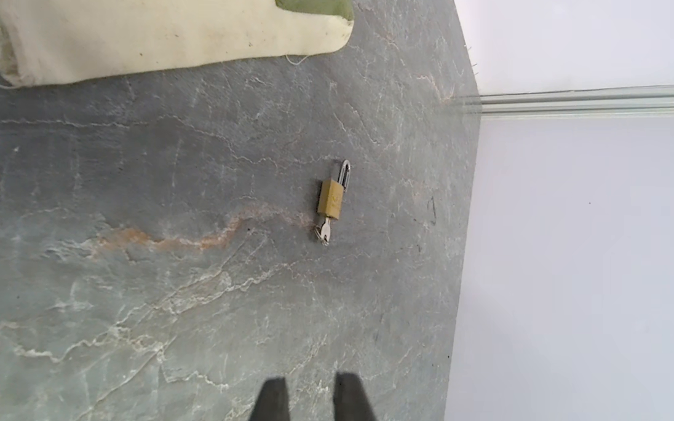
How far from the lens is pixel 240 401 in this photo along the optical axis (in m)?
0.250

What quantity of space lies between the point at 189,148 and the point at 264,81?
0.070 meters

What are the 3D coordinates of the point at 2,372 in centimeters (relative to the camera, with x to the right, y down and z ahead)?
(-11.3, 5.1, 13.7)

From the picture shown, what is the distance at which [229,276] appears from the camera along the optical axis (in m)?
0.232

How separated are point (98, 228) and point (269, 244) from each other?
0.114m

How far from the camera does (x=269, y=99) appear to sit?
0.813ft

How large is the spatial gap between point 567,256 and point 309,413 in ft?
1.941

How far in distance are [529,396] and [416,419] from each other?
0.238 m

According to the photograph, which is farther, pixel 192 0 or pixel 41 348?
pixel 192 0

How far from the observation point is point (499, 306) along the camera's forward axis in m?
0.751

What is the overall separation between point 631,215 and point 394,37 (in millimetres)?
562

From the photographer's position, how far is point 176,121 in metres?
0.188

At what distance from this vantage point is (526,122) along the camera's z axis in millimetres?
835

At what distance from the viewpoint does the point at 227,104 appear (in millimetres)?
217

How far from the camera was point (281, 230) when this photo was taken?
0.272m

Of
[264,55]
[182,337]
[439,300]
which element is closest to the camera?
[182,337]

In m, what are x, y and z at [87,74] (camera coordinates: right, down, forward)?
(-0.094, -0.048, 0.145)

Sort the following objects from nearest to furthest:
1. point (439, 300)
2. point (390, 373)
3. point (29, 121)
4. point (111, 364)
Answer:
point (29, 121) < point (111, 364) < point (390, 373) < point (439, 300)

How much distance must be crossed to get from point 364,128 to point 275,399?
12.01 inches

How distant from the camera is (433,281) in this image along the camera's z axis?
59.7cm

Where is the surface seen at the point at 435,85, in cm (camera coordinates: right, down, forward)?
(12.9, -15.8, 55.1)

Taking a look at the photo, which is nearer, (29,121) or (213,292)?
(29,121)

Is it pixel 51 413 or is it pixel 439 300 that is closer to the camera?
pixel 51 413
